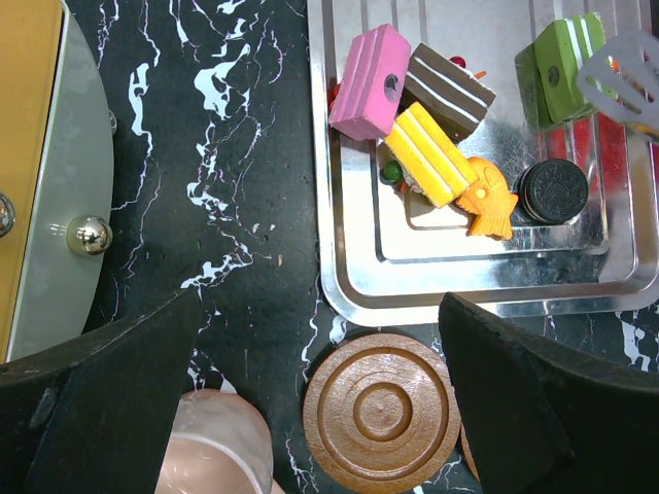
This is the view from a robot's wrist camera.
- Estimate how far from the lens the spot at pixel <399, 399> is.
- 0.276 metres
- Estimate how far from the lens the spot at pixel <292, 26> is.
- 0.293 metres
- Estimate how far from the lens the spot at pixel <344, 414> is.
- 0.272 metres
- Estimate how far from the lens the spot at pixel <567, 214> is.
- 0.284 metres
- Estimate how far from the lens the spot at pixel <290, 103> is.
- 0.290 metres
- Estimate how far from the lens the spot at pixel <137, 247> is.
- 0.279 metres
